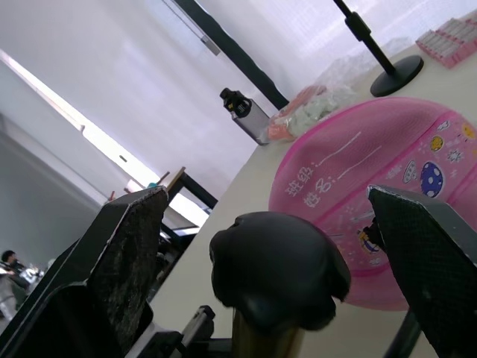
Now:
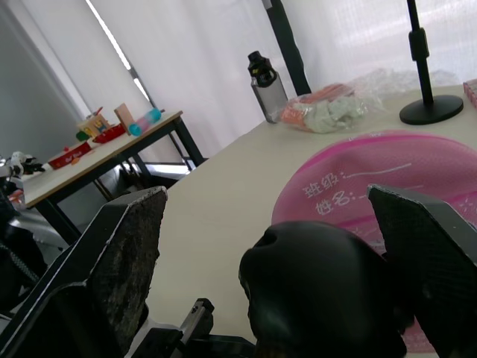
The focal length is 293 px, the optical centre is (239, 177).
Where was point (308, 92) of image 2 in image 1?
[285, 105]
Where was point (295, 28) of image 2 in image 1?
[253, 55]
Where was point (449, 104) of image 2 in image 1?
[410, 65]
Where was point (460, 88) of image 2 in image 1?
[415, 46]
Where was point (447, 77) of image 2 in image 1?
[402, 42]
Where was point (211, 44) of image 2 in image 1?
[187, 98]
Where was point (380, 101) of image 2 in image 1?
[348, 87]
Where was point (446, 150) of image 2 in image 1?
[385, 107]
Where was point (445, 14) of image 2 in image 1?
out of view
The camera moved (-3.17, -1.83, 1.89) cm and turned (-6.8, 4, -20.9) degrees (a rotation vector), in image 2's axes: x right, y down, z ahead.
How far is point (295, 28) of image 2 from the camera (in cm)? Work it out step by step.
Same point in image 1: (253, 55)
Lens distortion: small
With the camera's turn undone = (253, 55) rotated by (6.8, -4, 20.9) degrees = (284, 24)
Disparity in x = 284 - 295 = -11 px
Pixels from centre = 284 - 239 = 45 px
Depth = (focal length * move right - pixels from centre * move ahead) / disparity = (293 * (-3.17) - 45 * 1.89) / (-11) = (-928.81 - 85.05) / (-11) = -1013.86 / (-11) = 92.2 cm
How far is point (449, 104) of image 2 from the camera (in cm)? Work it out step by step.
Same point in image 1: (410, 65)
Lens distortion: small
With the camera's turn undone = (410, 65) rotated by (6.8, -4, 20.9) degrees = (424, 96)
Disparity in x = 424 - 449 = -25 px
Pixels from centre = 424 - 239 = 185 px
Depth = (focal length * move right - pixels from centre * move ahead) / disparity = (293 * (-3.17) - 185 * 1.89) / (-25) = (-928.81 - 349.65) / (-25) = -1278.46 / (-25) = 51.1 cm
